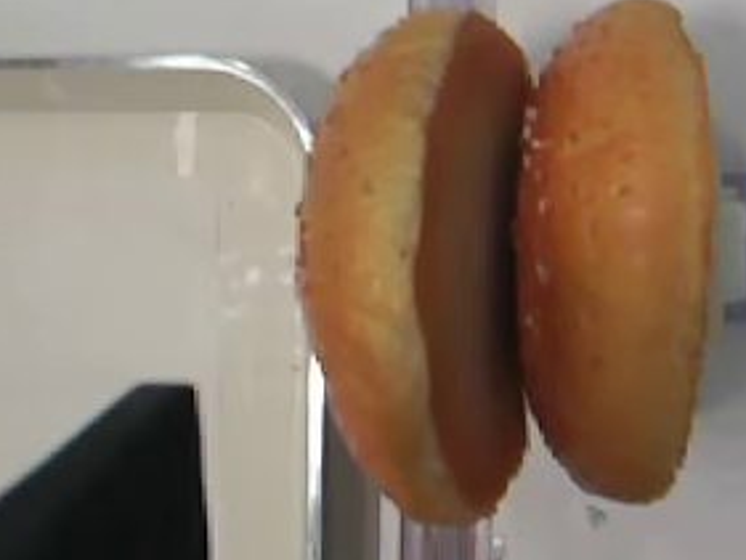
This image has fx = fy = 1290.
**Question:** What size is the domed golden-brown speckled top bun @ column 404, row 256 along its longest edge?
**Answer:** approximately 3.4 inches

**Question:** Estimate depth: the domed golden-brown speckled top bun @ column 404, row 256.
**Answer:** approximately 7.8 inches

